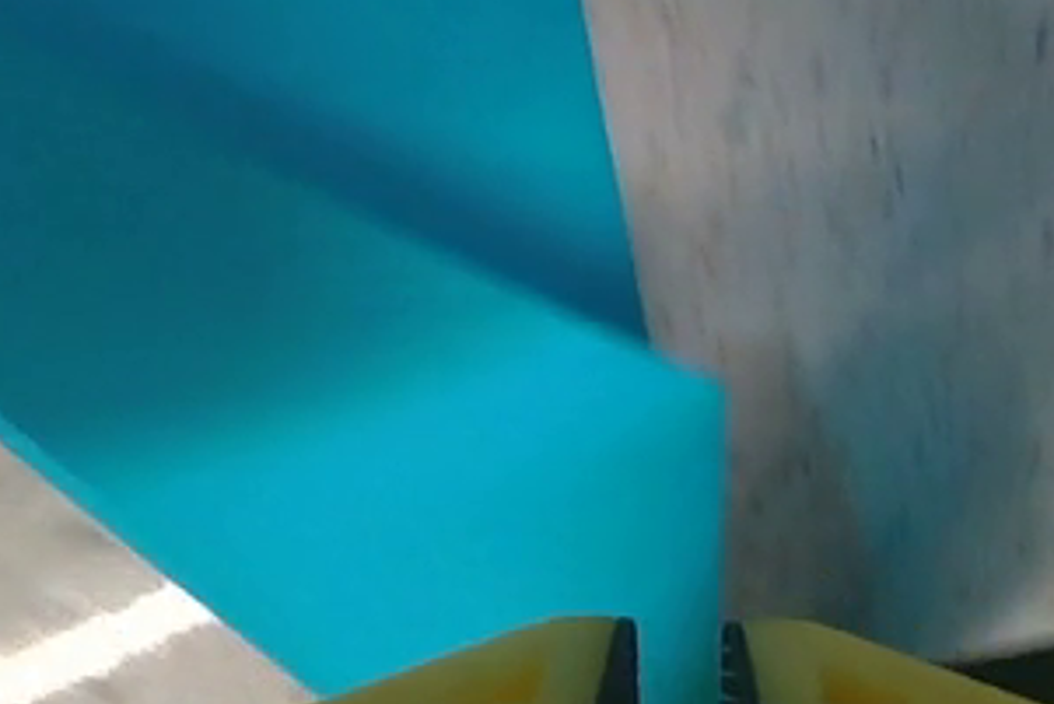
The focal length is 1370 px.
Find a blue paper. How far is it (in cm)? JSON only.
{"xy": [393, 460], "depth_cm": 13.8}
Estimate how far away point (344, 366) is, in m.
0.132
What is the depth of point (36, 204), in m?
0.110
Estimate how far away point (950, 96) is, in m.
0.191
